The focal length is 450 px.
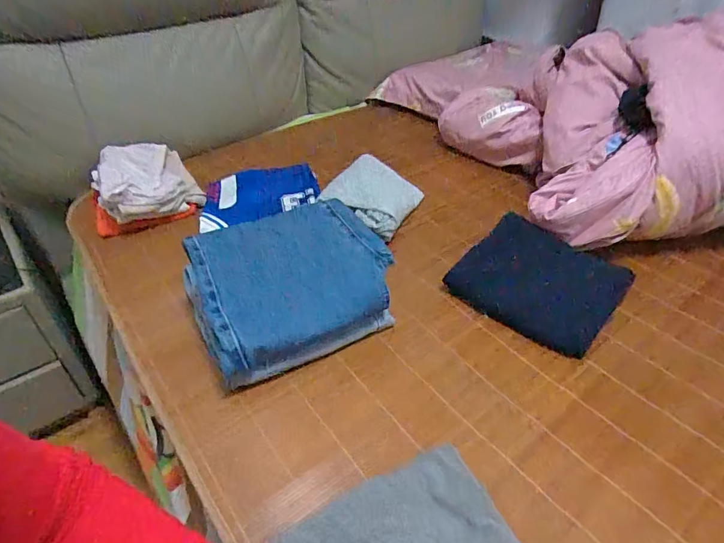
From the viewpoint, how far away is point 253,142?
4.316 ft

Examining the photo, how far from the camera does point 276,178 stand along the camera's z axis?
955 mm

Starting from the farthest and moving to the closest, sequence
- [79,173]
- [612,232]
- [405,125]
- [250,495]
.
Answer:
[405,125]
[79,173]
[612,232]
[250,495]

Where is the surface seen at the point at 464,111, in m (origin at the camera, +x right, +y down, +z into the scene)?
(0.264, -0.413, 1.160)

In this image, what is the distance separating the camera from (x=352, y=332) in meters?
0.656

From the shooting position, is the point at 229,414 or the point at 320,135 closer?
the point at 229,414

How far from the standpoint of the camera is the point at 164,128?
1.469m

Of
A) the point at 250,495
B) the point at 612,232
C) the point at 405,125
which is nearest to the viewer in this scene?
the point at 250,495

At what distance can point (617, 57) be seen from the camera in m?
0.910

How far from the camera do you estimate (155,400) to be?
60.8 centimetres

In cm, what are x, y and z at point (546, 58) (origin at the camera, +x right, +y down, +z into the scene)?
(44.2, -51.0, 107.8)

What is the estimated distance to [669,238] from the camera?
2.745 ft

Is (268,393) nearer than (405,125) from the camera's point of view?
Yes

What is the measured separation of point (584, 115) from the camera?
92.4 cm

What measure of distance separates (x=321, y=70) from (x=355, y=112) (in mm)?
207

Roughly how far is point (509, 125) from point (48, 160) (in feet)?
3.286

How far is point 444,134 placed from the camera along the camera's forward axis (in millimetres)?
1245

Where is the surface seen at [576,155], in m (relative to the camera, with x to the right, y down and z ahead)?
(0.409, -0.220, 0.857)

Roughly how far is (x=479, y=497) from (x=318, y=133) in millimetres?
1108

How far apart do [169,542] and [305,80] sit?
4.208ft

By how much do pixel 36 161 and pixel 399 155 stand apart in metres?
0.892

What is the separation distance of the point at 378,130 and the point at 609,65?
611 mm

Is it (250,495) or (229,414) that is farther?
(229,414)
